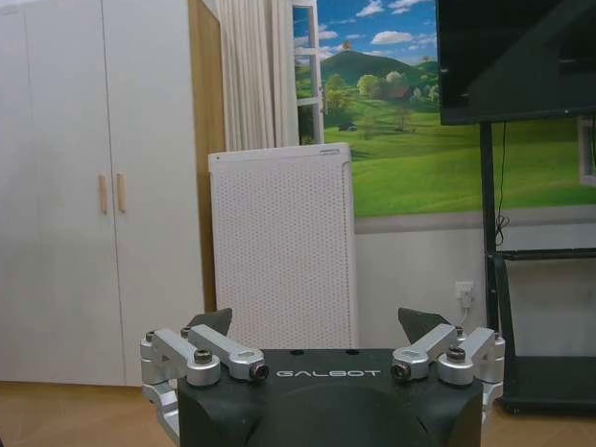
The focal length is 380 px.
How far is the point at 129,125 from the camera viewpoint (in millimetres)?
1581

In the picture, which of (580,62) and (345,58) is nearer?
(580,62)

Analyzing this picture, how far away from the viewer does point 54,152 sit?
1645mm

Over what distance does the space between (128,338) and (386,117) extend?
156.7cm

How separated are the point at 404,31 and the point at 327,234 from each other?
1138mm

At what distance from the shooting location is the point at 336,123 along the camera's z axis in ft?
6.270

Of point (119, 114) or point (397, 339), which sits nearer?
point (119, 114)

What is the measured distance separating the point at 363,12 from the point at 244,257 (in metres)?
1.349

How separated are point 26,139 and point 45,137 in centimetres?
9.8

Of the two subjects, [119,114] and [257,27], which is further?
[257,27]

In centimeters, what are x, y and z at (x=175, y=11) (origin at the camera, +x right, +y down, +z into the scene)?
(-49.8, -85.7, 153.2)

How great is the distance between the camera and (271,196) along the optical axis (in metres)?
1.443

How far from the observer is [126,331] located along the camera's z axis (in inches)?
63.63

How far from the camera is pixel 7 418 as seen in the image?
4.985ft

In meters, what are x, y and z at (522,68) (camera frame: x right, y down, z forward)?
(0.900, -0.622, 1.519)

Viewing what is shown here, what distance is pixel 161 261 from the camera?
1.575 metres

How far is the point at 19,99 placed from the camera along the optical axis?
1.665 meters

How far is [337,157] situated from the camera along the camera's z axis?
54.88 inches

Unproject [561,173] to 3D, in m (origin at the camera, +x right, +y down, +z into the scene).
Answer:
(1.204, -0.230, 1.721)

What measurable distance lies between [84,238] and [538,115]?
1.969 m

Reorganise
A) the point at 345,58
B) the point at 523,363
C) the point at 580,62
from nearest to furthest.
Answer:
the point at 580,62 → the point at 523,363 → the point at 345,58

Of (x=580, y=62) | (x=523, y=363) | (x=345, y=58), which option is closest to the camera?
(x=580, y=62)

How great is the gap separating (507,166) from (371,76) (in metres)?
0.774
